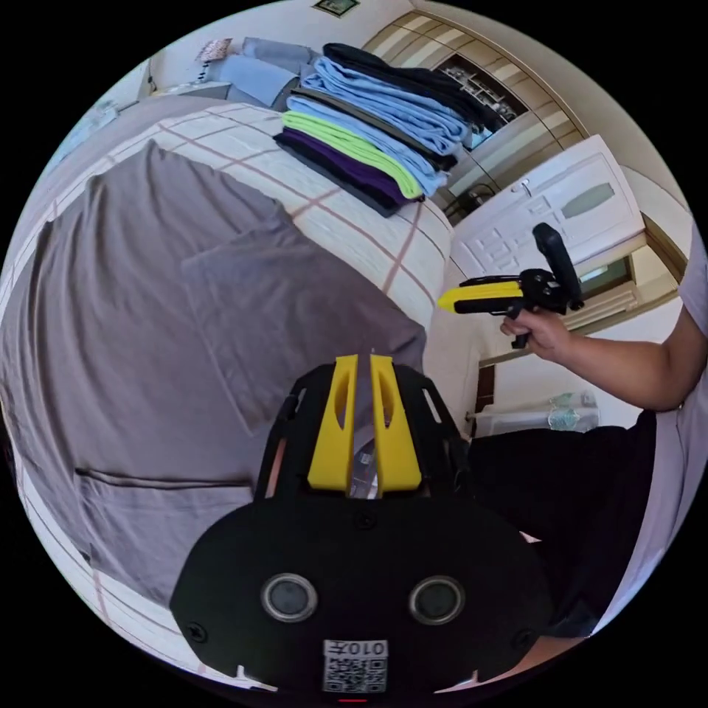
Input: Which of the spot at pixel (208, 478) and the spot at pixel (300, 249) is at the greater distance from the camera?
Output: The spot at pixel (300, 249).
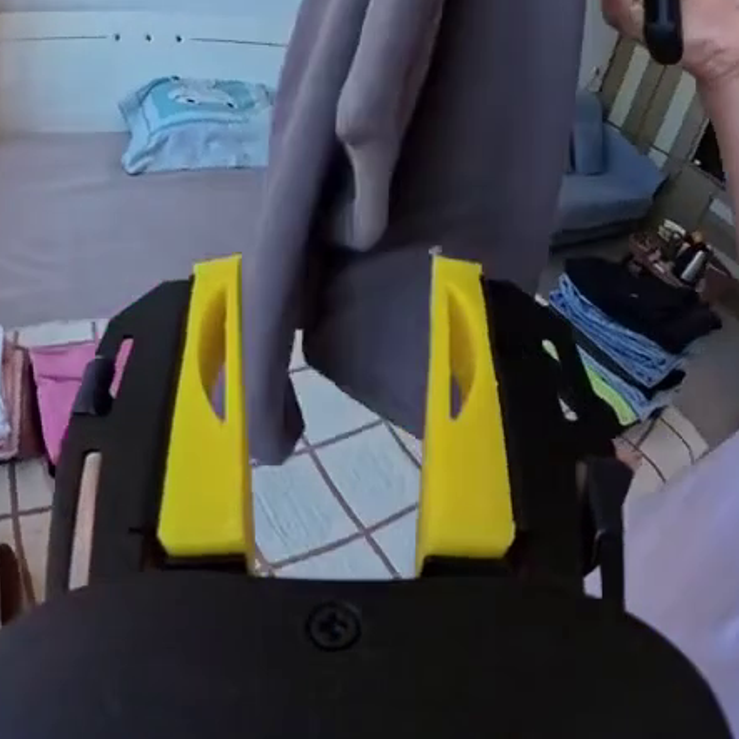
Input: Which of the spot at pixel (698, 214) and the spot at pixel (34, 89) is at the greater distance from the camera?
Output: The spot at pixel (698, 214).
